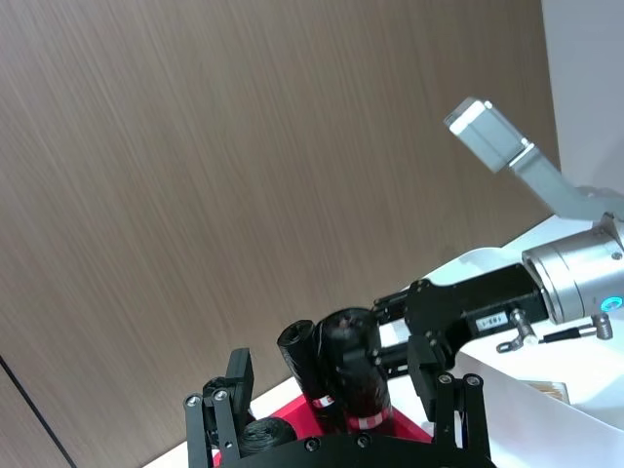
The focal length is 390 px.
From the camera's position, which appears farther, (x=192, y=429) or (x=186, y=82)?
(x=186, y=82)

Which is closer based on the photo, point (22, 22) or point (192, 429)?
point (192, 429)

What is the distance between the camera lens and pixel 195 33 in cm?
48.0

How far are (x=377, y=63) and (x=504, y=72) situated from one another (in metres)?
0.288

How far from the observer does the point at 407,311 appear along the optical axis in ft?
0.989

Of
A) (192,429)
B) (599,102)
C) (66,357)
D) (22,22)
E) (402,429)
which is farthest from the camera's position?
(599,102)

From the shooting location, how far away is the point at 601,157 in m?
0.736

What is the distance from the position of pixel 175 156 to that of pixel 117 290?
18.1 cm

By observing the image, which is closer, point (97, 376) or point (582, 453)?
point (582, 453)

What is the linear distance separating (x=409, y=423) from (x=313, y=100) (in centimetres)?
43.0

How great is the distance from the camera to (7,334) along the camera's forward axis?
42.7 centimetres

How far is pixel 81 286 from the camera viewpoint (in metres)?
0.455

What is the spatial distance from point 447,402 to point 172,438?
0.500 metres

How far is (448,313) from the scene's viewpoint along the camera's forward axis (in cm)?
28.0

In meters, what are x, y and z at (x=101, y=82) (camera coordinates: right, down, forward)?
(-0.246, -0.171, 0.443)

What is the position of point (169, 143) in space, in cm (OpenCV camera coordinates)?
(-18.1, -10.7, 48.1)

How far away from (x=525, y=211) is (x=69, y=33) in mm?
814

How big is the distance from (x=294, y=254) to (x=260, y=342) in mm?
138

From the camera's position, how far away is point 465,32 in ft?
2.182

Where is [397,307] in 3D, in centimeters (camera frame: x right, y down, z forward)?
(7.1, 6.7, 32.7)

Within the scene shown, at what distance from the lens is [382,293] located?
65.5 cm

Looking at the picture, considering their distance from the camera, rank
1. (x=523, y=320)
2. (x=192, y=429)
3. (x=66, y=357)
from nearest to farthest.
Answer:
(x=192, y=429), (x=523, y=320), (x=66, y=357)

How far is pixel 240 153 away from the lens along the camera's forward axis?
1.714ft
